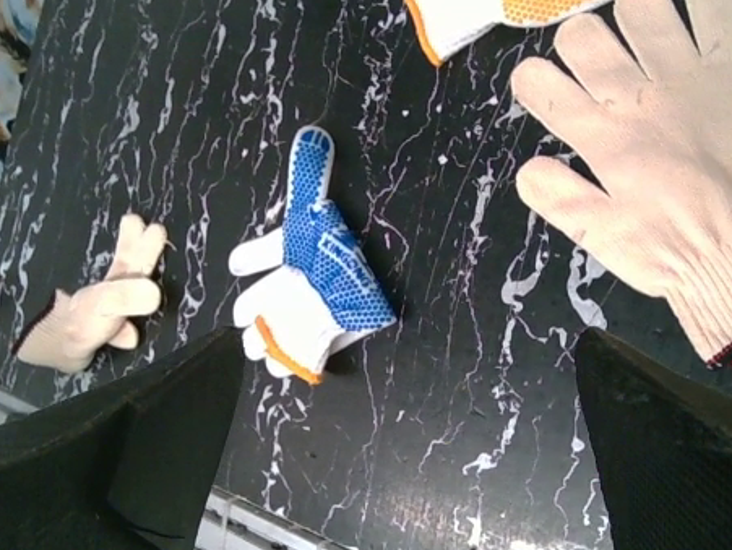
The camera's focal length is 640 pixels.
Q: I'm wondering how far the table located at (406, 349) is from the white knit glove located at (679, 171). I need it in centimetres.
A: ~19.3 cm
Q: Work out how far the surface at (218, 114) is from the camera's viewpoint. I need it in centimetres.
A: ~55.3 cm
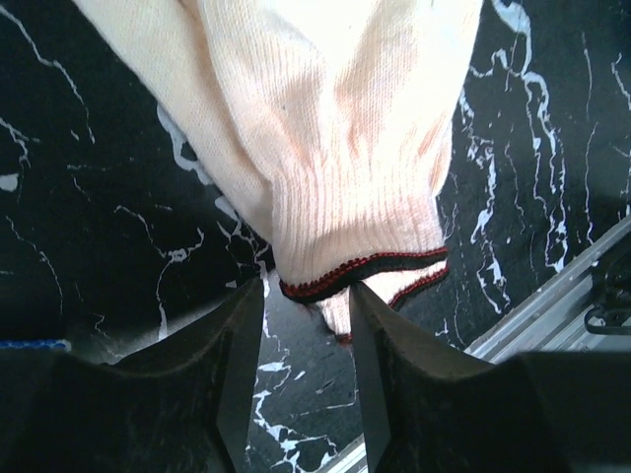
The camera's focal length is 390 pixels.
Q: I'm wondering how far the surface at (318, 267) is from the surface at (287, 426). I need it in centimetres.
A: ~9.8 cm
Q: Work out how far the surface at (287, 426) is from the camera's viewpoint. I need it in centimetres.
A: ~19.4 cm
